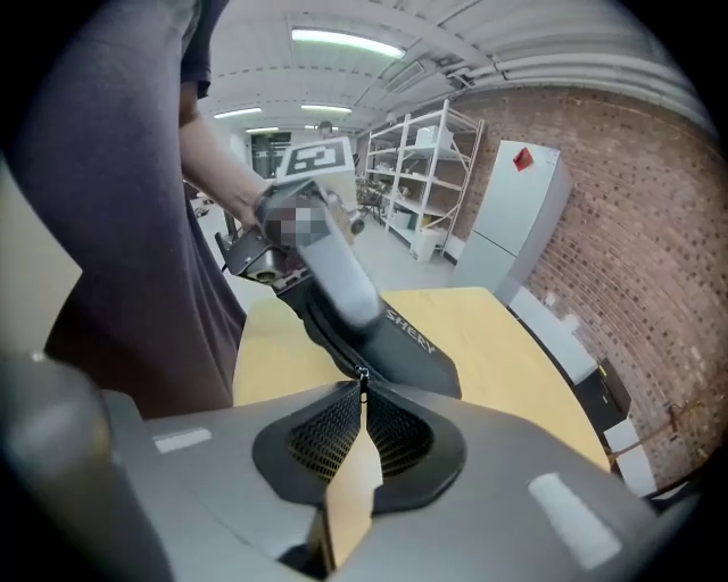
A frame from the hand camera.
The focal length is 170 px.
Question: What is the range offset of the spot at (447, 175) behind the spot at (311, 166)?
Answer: ~196 cm

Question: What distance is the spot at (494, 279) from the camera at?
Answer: ~123 cm

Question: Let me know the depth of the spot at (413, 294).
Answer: ~37 cm

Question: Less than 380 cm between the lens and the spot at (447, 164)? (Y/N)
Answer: Y

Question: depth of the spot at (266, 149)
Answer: ~357 cm

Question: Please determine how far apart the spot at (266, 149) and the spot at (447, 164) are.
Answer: ~472 cm

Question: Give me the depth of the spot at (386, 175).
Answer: ~307 cm

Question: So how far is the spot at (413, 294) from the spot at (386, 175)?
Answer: ~363 cm

